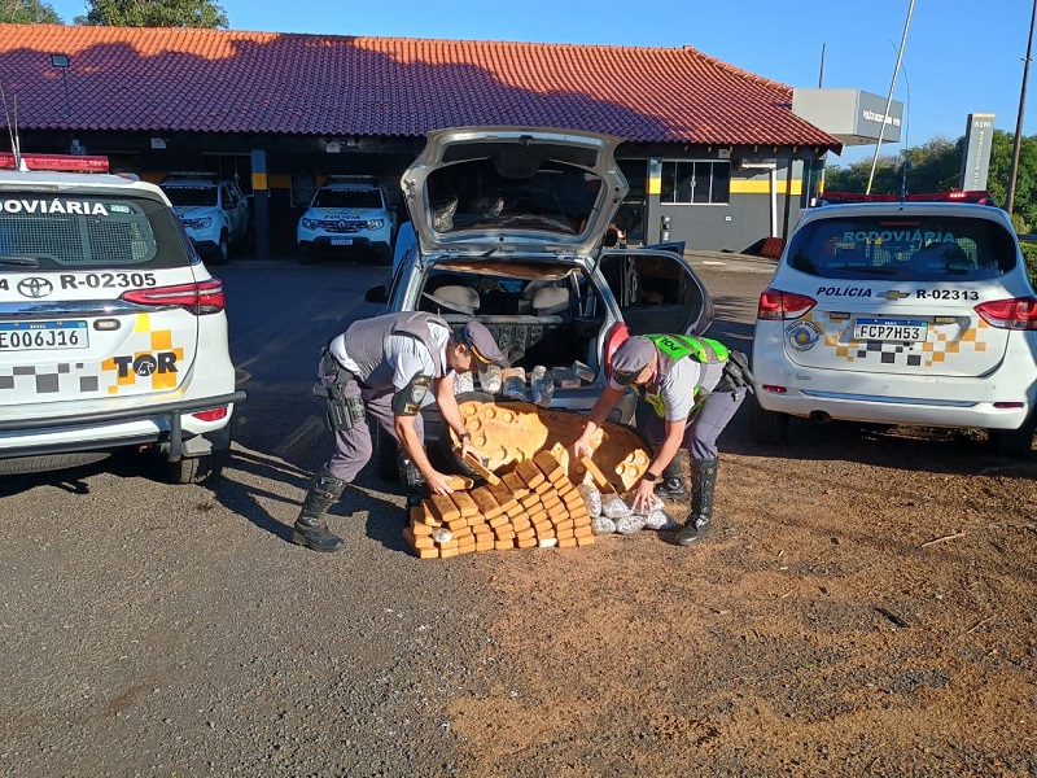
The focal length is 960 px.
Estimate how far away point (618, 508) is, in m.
5.047
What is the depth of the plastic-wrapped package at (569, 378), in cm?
553.5
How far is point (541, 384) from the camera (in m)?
5.484
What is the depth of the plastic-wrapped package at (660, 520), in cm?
506.6
